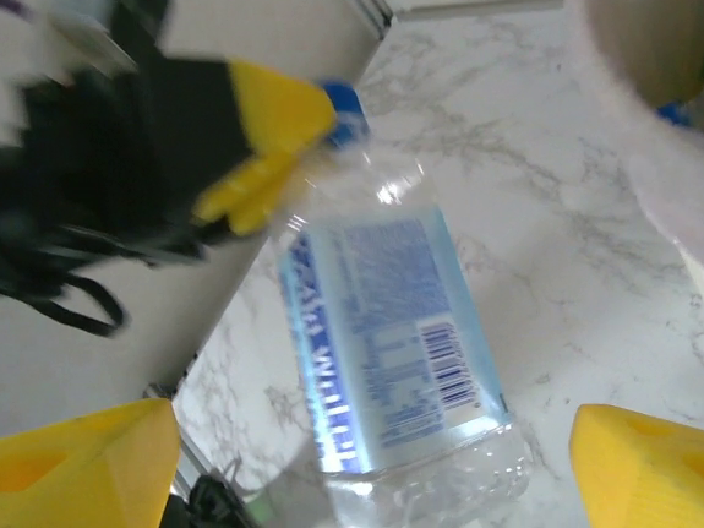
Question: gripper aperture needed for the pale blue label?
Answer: 6.0cm

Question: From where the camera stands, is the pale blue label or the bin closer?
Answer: The pale blue label

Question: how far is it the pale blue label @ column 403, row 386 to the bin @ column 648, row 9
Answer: 22.0cm

